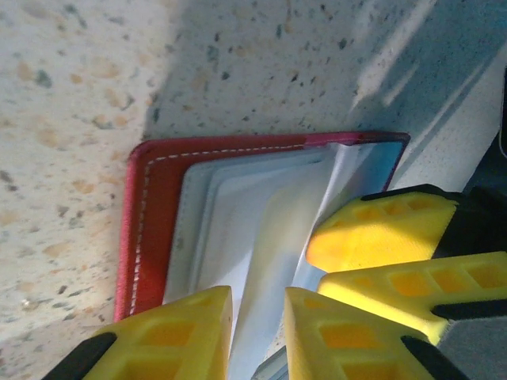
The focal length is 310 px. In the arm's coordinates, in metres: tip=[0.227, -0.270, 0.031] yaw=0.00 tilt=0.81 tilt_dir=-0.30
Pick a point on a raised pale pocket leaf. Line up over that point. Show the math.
Raised pale pocket leaf: pixel (273, 238)
Going straight down, the gripper lands at: (222, 270)
Gap right in the image ≈ 0.024 m
Gap up in the image ≈ -0.004 m
Image right, in the arm's axes = (cos(yaw), sin(yaw)) = (cos(0.00), sin(0.00)) = (1.000, 0.000)
Image up, in the arm's axes = (-sin(yaw), cos(yaw)) = (0.000, 1.000)
Move = gap right × image right + gap up × image up = 0.024 × (1.000, 0.000) + (-0.004) × (0.000, 1.000) = (0.024, -0.004) m
New position = tip + move = (0.227, -0.270) + (0.024, -0.004) = (0.251, -0.274) m
Distance to move = √(0.024² + (-0.004)²) = 0.024 m
Lined up before moving (within 0.02 m)? 0.024 ≥ 0.02, so no
